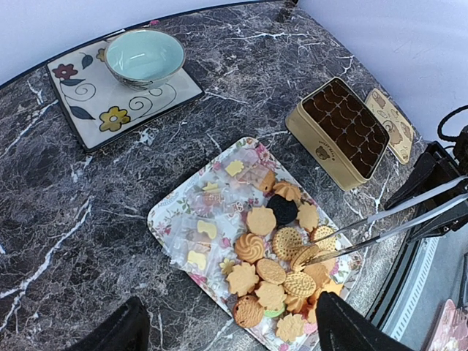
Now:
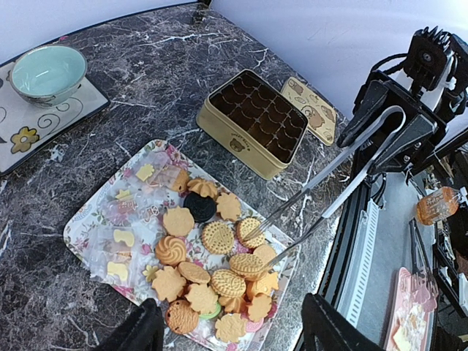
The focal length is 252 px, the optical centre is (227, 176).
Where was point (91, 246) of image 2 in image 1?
[174, 232]
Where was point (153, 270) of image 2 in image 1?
[230, 263]
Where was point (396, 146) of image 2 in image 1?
out of view
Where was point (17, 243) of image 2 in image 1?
[96, 219]
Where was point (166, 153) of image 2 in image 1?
[255, 151]
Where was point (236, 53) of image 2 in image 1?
[324, 58]
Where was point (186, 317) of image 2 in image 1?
[253, 313]
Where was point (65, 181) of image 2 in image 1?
[153, 165]
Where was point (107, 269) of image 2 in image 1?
[187, 257]
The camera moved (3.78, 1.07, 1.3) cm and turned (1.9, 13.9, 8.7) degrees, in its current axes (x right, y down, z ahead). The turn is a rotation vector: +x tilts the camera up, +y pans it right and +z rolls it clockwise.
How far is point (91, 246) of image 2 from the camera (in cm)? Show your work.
Match in image 1: (174, 232)
Lens distortion: too large to triangulate
Estimated depth ≈ 25.9 cm
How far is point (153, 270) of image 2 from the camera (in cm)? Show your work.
Match in image 1: (230, 263)
Lens distortion: too large to triangulate
Estimated depth ≈ 28.7 cm
